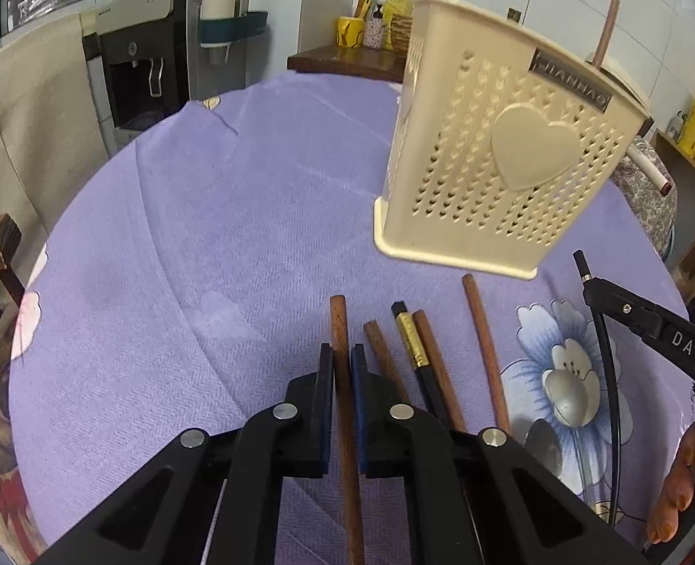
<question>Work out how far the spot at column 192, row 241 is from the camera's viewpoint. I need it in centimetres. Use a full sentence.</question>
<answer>The z-distance from the camera to the spot at column 192, row 241 is 18.0 centimeters.</answer>
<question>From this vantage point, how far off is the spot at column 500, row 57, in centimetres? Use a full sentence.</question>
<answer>The image puts the spot at column 500, row 57 at a depth of 8.9 centimeters.</answer>
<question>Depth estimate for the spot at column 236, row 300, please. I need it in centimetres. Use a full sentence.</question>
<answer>The distance between the lens and the spot at column 236, row 300 is 16.0 centimeters.</answer>
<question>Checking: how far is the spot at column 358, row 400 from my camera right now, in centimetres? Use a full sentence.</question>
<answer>The spot at column 358, row 400 sits 8.7 centimeters from the camera.</answer>
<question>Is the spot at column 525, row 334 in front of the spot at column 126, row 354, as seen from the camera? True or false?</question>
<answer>False.</answer>
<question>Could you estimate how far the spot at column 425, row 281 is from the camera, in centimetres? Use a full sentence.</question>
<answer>The distance between the camera and the spot at column 425, row 281 comes out to 18.7 centimeters.</answer>
